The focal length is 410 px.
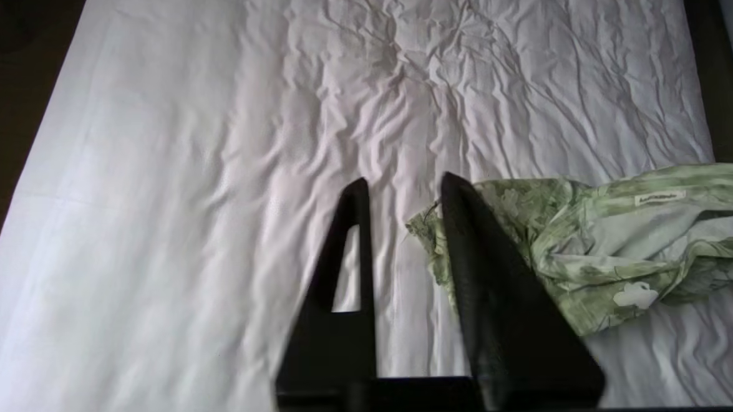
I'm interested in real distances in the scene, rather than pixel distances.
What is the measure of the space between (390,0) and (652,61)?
580 millimetres

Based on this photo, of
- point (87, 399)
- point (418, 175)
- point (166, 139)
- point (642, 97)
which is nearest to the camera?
point (87, 399)

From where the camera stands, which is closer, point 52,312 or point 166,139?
point 52,312

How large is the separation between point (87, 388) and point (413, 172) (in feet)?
1.628

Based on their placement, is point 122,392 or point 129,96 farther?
point 129,96

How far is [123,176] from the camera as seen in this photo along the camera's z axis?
0.515m

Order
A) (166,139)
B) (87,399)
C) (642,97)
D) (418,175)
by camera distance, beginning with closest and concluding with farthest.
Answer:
(87,399)
(166,139)
(418,175)
(642,97)

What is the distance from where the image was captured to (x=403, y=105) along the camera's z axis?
659mm

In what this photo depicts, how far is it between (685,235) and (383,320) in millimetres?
390

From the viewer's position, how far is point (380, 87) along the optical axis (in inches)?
25.93

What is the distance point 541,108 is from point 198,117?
58.3 centimetres

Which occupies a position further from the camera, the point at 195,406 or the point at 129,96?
the point at 129,96

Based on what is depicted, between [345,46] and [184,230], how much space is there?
1.276ft

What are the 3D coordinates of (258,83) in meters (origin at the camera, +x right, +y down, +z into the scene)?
(-0.164, -0.185, 0.604)

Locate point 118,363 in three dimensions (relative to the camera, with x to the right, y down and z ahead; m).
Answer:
(-0.283, 0.180, 0.452)

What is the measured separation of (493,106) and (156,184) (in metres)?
0.551

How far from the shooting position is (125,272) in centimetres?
48.2

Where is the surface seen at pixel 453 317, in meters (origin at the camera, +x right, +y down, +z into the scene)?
(0.125, 0.161, 0.575)

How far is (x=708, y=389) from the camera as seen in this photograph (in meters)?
0.625

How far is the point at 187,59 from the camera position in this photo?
0.586 meters

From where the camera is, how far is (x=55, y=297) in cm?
45.5

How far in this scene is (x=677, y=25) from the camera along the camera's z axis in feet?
2.952

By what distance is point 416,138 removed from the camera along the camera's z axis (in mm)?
646
